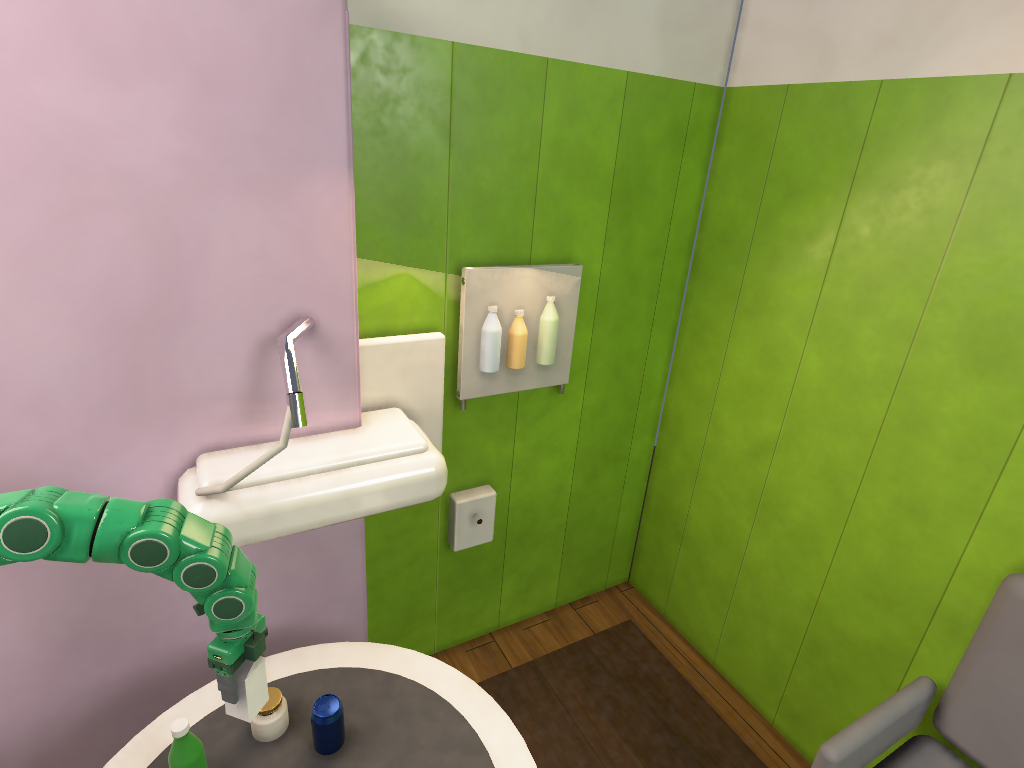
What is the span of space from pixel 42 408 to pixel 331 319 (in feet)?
2.08

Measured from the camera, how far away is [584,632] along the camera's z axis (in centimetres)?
254.6

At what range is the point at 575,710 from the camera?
218.1 centimetres

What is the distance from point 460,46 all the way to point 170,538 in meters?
1.38

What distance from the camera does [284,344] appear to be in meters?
1.31

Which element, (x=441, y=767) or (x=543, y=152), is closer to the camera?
(x=441, y=767)

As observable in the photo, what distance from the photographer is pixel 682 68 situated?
190.1cm

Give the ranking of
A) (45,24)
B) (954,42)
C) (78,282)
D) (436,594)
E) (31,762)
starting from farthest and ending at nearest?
(436,594) > (31,762) > (954,42) > (78,282) > (45,24)

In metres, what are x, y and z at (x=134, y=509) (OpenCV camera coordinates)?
(-0.570, 0.190, 0.862)

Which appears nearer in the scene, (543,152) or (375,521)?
(543,152)

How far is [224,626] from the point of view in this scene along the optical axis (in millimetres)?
956

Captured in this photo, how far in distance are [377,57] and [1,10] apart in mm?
736

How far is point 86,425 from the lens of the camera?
50.43 inches

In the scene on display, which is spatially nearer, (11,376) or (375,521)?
(11,376)

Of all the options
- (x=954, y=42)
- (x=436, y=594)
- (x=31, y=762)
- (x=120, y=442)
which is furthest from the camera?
(x=436, y=594)

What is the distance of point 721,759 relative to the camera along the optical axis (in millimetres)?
2046

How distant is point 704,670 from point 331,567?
1.65 metres

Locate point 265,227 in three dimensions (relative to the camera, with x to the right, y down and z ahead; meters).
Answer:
(-0.565, -0.359, 1.307)

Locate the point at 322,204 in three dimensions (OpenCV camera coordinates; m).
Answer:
(-0.448, -0.424, 1.347)

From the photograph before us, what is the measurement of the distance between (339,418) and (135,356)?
0.50 metres

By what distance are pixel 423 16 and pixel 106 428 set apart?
126.8cm

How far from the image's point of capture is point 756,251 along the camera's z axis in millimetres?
1986

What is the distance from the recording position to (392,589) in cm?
213.9
